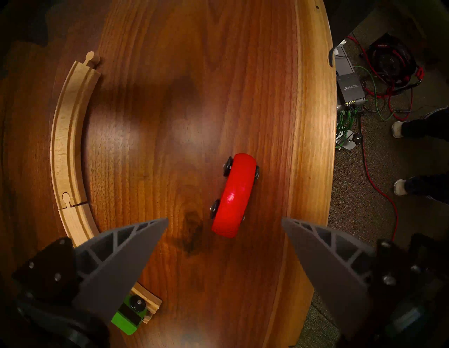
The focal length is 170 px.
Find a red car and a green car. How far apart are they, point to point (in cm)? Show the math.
Red car: at (233, 194), depth ≈ 13.4 cm
Green car: at (127, 318), depth ≈ 13.8 cm
Gap in the image plane ≈ 16.4 cm
Depth gap = 13.8 − 13.4 = 0.4 cm
Straight-line distance = √(gap in the image plane² + depth gap²) = √(16.4² + 0.4²) = 16.4 cm
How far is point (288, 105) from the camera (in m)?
0.163
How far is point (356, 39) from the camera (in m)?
0.835
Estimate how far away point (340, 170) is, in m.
0.901
